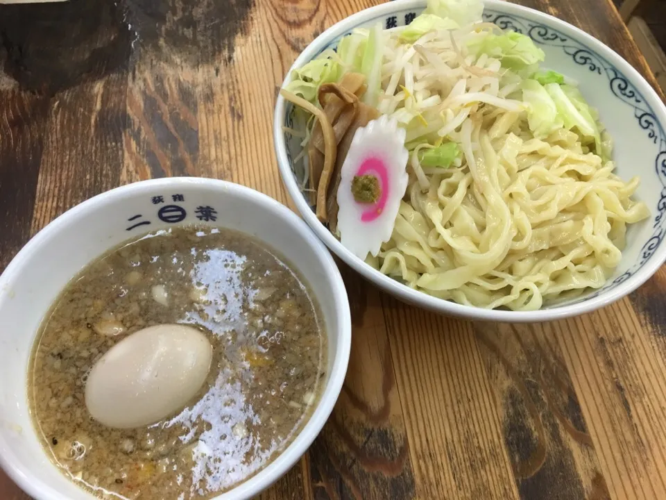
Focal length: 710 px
Give the 3D distance separating the boiled egg located at 148,376 and the surface at 443,425.
A) 45 millimeters B) 125 millimeters C) 75 millimeters D) 27 millimeters
-> B
i need the depth for the boiled egg
A) 278 millimeters B) 418 millimeters
-> A
Camera distance of the surface at 592,253?
A) 323 millimeters B) 700 millimeters C) 149 millimeters
-> A
What distance separates the surface at 3,222 from the camera?
A) 186 millimeters B) 351 millimeters
-> B
What margin of depth does the surface at 241,143 have over the surface at 443,425?
A) 73 millimeters B) 131 millimeters C) 41 millimeters
-> A
distance the surface at 3,222 and the surface at 592,253
A) 146 millimeters B) 282 millimeters C) 545 millimeters
-> B
